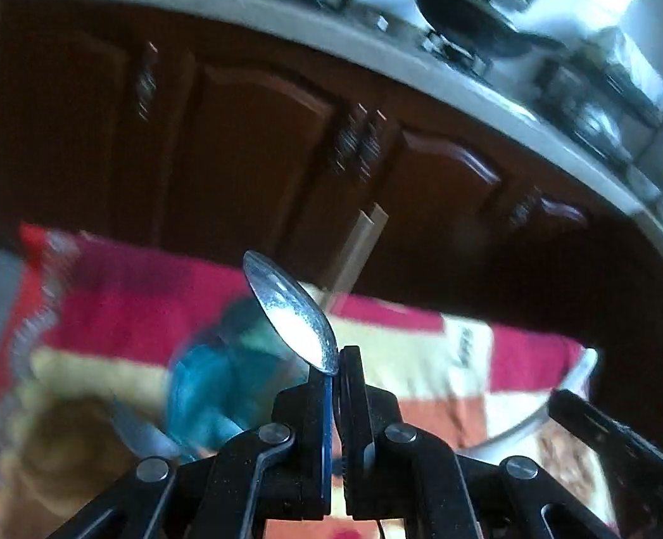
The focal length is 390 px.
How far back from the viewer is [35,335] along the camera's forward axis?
318mm

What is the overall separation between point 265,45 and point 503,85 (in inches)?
36.14

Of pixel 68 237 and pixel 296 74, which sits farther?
pixel 296 74

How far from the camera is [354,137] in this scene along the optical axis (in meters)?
0.705

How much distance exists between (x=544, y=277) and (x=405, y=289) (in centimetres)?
41.5

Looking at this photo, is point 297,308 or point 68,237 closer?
point 297,308

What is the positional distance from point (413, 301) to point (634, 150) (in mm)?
1055

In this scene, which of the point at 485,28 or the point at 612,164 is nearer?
the point at 485,28

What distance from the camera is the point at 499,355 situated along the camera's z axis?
518 millimetres

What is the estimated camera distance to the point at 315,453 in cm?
7.9

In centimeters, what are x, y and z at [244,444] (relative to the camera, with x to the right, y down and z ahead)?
(-1.9, 3.8, 7.7)

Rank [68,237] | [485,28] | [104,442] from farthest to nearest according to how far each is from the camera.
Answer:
[485,28]
[68,237]
[104,442]

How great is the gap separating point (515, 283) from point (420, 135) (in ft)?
1.774

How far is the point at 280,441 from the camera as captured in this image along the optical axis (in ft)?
0.257

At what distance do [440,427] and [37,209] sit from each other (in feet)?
3.174

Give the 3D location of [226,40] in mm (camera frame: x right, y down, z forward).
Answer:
(-176, -383, 558)

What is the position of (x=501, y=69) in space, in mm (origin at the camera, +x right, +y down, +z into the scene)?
(581, -678, 1114)

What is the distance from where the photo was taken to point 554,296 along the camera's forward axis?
1.058m

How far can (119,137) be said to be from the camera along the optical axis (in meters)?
0.660

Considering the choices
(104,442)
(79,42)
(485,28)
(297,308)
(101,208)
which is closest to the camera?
(297,308)

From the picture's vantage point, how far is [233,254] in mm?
891

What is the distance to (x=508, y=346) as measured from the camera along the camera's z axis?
52.9cm

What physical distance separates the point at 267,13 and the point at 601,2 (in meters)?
1.177
